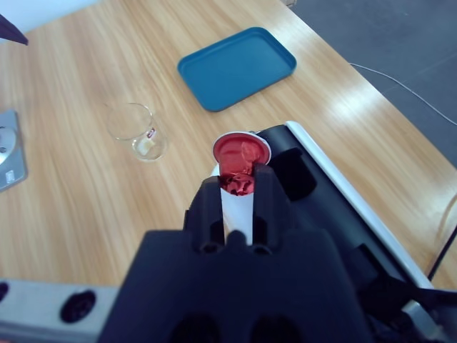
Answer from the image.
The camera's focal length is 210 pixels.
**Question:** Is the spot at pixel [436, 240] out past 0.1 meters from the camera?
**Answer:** yes

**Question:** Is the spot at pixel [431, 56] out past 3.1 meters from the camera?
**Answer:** no

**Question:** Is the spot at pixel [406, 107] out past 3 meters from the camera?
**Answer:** no

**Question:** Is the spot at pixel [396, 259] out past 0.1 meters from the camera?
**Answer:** yes

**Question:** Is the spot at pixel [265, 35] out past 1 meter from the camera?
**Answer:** no

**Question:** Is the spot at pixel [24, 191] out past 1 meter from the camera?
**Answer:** no

